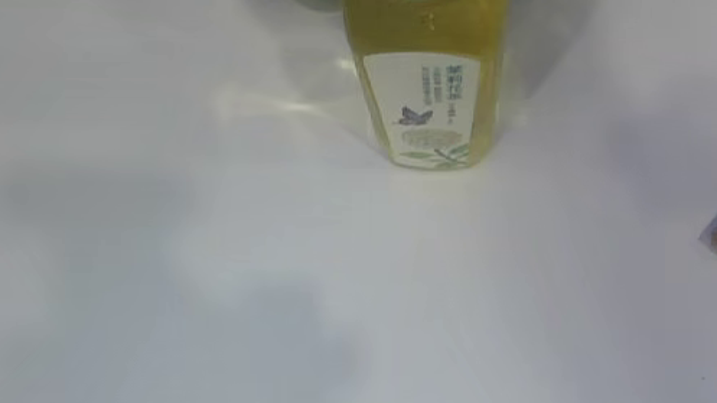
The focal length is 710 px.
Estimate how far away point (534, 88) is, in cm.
38.5
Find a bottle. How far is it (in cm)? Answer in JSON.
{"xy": [423, 18], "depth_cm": 24.3}
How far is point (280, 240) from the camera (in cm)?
37.4
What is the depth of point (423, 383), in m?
0.359
